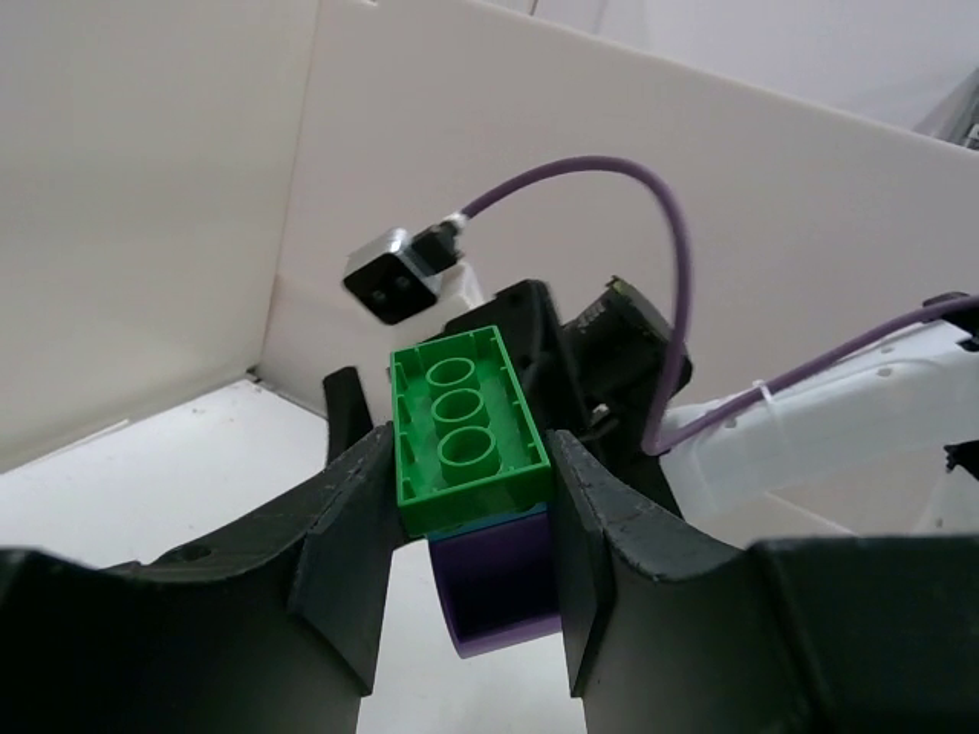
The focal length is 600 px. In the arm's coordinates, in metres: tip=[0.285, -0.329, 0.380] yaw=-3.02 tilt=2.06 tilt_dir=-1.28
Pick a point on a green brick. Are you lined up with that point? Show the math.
Green brick: at (470, 451)
Where the gripper would land if lowered vertically: (470, 440)
Offset right in the image ≈ -0.001 m
Offset up in the image ≈ -0.013 m
Image right, in the arm's axes = (cos(yaw), sin(yaw)) = (cos(-3.02), sin(-3.02)) = (-0.993, -0.121)
Image up, in the arm's axes = (-sin(yaw), cos(yaw)) = (0.121, -0.993)
Move = offset right * image right + offset up * image up = -0.001 * (-0.993, -0.121) + (-0.013) * (0.121, -0.993) = (-0.001, 0.013) m
New position = tip + move = (0.285, -0.329) + (-0.001, 0.013) = (0.284, -0.316) m
Distance to move = sqrt((-0.001)^2 + 0.013^2) = 0.013 m
Lined up (within 0.02 m)? 0.013 < 0.02, so yes
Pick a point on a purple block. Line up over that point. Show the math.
Purple block: at (494, 572)
Where the gripper would land if lowered vertically: (470, 440)
Offset right in the image ≈ 0.015 m
Offset up in the image ≈ -0.013 m
Image right, in the arm's axes = (cos(yaw), sin(yaw)) = (cos(-3.02), sin(-3.02)) = (-0.993, -0.121)
Image up, in the arm's axes = (-sin(yaw), cos(yaw)) = (0.121, -0.993)
Move = offset right * image right + offset up * image up = 0.015 * (-0.993, -0.121) + (-0.013) * (0.121, -0.993) = (-0.016, 0.011) m
New position = tip + move = (0.285, -0.329) + (-0.016, 0.011) = (0.269, -0.318) m
Distance to move = sqrt((-0.016)^2 + 0.011^2) = 0.019 m
Lined up before the move (within 0.02 m)? 0.019 < 0.02, so yes
